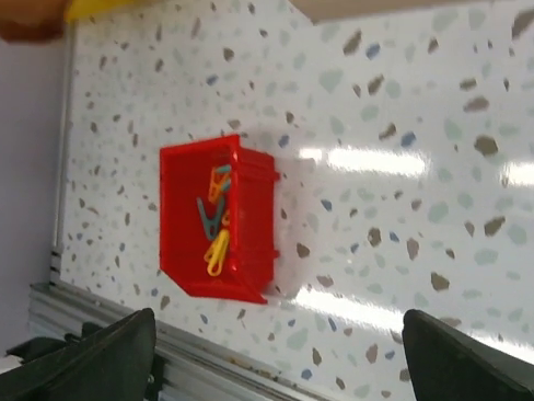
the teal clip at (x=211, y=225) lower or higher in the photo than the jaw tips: higher
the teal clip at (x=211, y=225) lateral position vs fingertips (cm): left 8.8
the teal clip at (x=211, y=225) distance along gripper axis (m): 0.303
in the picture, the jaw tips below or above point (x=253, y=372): above
